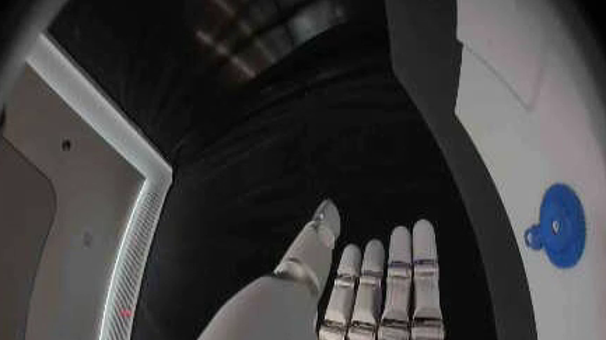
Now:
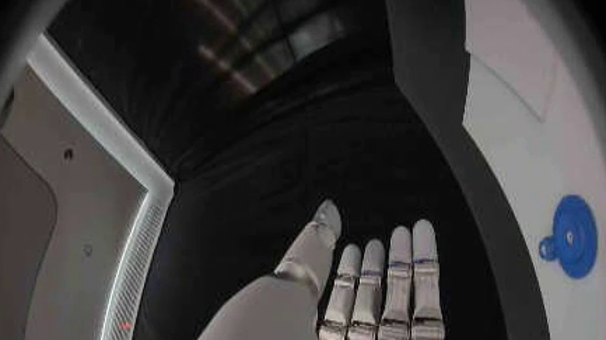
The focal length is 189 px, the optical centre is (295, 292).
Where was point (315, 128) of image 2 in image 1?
[314, 114]
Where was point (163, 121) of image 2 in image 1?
[160, 107]
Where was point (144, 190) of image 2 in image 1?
[143, 177]
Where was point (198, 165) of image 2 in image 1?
[196, 151]
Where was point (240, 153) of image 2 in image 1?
[238, 138]
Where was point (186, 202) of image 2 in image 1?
[185, 188]
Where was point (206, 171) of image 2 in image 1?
[204, 157]
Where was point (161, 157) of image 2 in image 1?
[159, 144]
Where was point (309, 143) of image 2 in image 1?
[308, 129]
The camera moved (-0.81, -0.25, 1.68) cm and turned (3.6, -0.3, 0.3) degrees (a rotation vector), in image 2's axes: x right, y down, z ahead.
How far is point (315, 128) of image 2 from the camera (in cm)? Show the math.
In image 1: (314, 114)
Lens distortion: too large to triangulate
Estimated depth ≈ 92.2 cm
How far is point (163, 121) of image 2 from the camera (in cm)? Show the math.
In image 1: (160, 107)
Lens distortion: too large to triangulate
Estimated depth ≈ 105.3 cm
